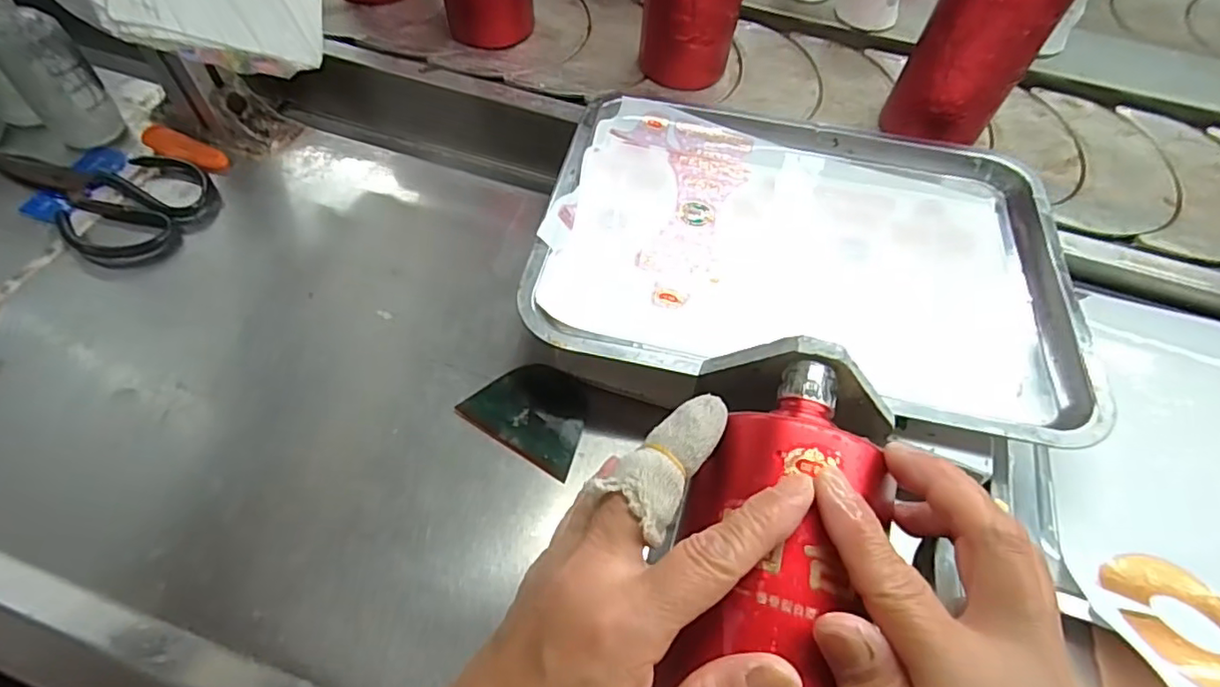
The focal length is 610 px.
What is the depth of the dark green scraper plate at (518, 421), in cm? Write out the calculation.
Opposite edges: (455, 406), (567, 479)
Physical size ≈ 8.6 cm
Apparent size = √((567 − 455)² + (479 − 406)²) = 134 px
Depth = focal length × physical size ÷ apparent size = 610 × 8.6 ÷ 134 = 39.1 cm
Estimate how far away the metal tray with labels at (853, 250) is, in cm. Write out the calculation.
Opposite edges: (518, 290), (1115, 410)
Physical size ≈ 42.8 cm
Apparent size = √((1115 − 518)² + (410 − 290)²) = 609 px
Depth = focal length × physical size ÷ apparent size = 610 × 42.8 ÷ 609 = 42.9 cm
